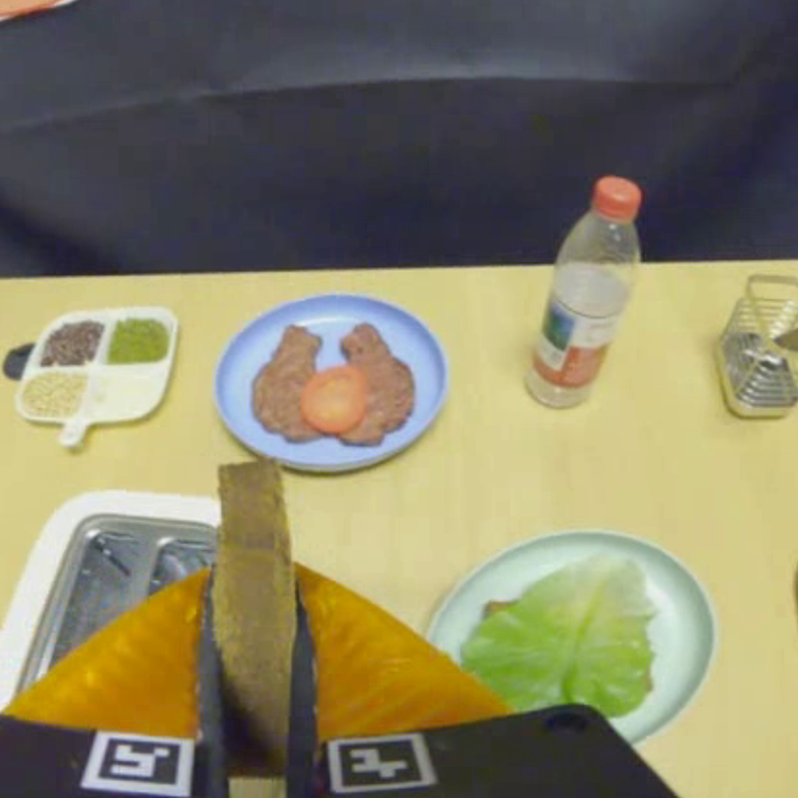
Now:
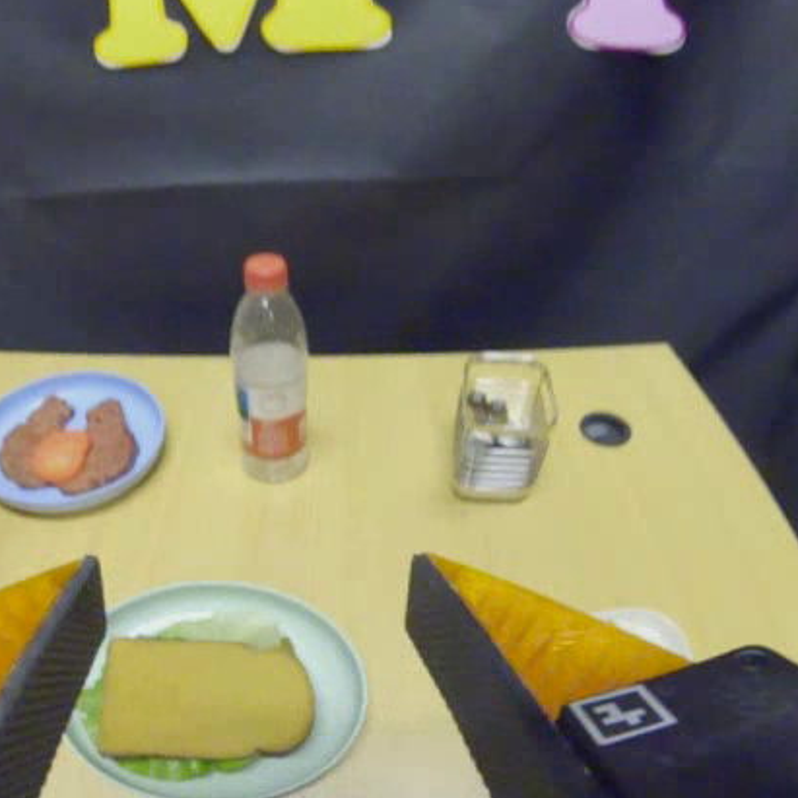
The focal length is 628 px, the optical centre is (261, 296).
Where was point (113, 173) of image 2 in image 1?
[324, 70]
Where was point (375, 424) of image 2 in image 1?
[640, 340]
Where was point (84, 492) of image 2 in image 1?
[375, 441]
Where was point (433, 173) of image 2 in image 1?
[658, 80]
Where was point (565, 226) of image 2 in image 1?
[764, 140]
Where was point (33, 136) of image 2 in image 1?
[225, 30]
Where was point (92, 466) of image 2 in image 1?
[375, 409]
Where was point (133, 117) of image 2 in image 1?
[338, 8]
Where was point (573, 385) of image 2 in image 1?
[790, 301]
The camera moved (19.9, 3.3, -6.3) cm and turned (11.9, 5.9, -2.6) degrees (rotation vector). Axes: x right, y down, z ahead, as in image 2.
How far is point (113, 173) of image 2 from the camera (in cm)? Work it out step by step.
In image 1: (324, 70)
Lens distortion: too large to triangulate
Depth by eye ≈ 77.2 cm
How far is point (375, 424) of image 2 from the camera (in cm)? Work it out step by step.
In image 1: (640, 340)
Lens distortion: too large to triangulate
Depth by eye ≈ 60.9 cm
